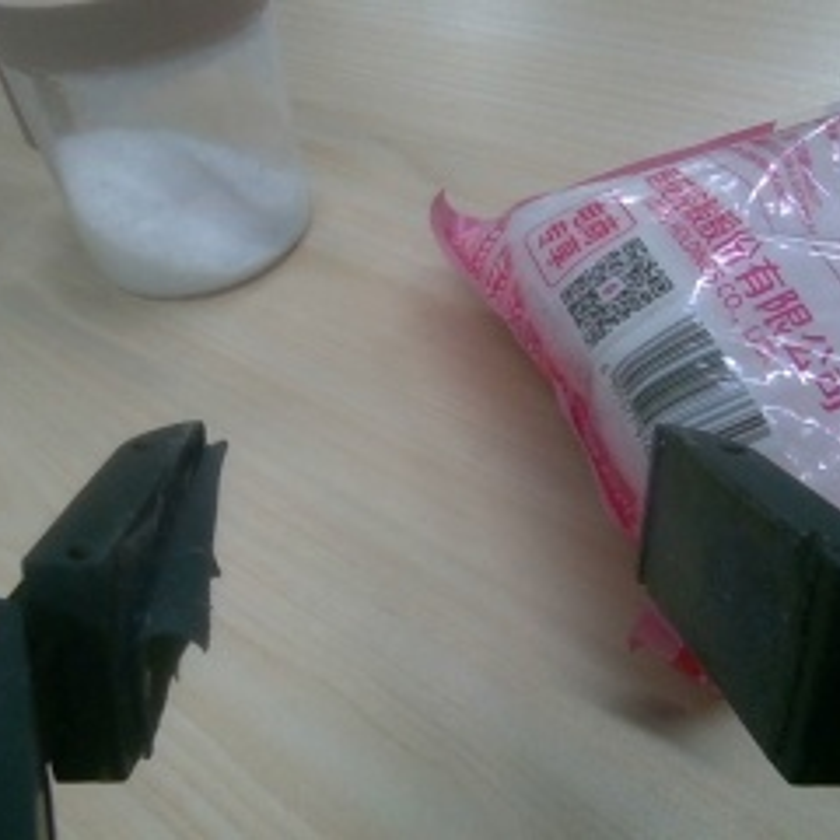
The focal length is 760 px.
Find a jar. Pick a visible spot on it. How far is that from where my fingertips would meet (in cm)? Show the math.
Where the fingertips would meet: at (415, 463), depth ≈ 11.2 cm
Jar: at (141, 82), depth ≈ 19.3 cm
Ahead = object depth − fingertip depth = 19.3 − 11.2 = 8.1 cm
Right of the fingertips ≈ -6.3 cm
Down from the fingertips ≈ -9.2 cm
Distance = √(ahead² + right² + down²) = √(8.1² + (-6.3)² + (-9.2)²) = 13.8 cm
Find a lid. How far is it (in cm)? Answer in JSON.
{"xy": [50, 36], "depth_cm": 18.5}
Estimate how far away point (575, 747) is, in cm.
14.4
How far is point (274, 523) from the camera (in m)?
0.19
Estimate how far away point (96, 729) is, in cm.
6.9
